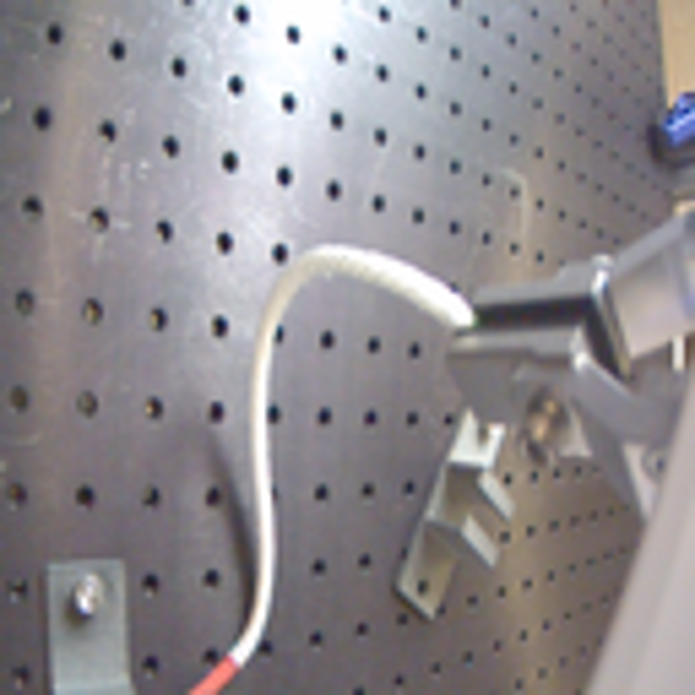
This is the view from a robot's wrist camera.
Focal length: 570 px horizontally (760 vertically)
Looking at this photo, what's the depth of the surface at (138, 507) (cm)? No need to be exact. 20 centimeters
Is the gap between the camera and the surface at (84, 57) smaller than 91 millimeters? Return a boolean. False
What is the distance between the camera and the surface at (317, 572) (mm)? 245 millimeters
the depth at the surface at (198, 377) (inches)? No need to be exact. 8 inches
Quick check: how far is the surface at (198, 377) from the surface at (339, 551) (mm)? 87 millimeters
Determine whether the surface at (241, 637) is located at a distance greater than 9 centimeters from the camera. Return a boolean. True
